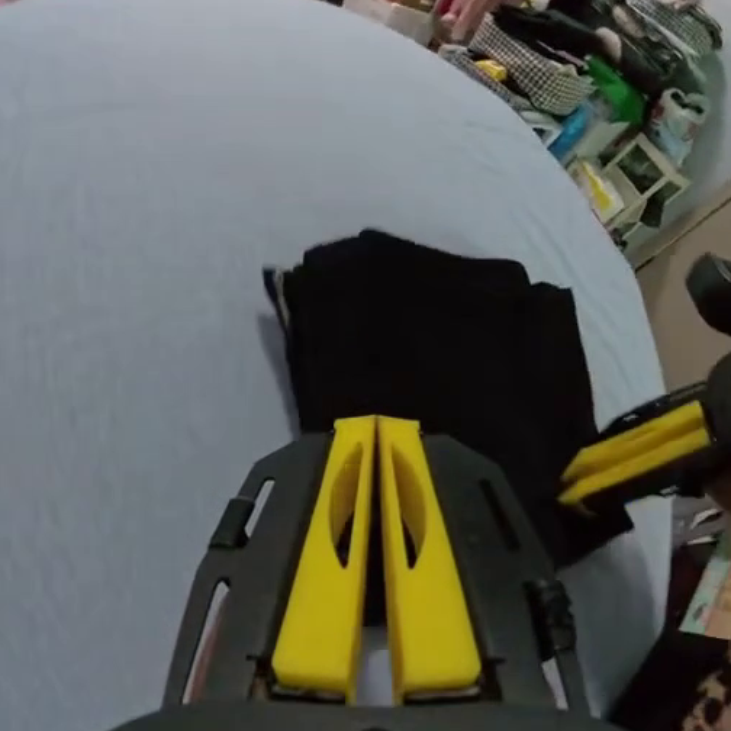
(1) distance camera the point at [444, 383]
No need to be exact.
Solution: about 32cm
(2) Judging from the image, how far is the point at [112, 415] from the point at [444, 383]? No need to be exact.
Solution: about 24cm
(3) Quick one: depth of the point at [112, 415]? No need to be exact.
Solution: about 23cm
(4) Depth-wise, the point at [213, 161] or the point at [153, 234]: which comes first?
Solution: the point at [153, 234]
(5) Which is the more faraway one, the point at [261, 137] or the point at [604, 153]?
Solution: the point at [604, 153]
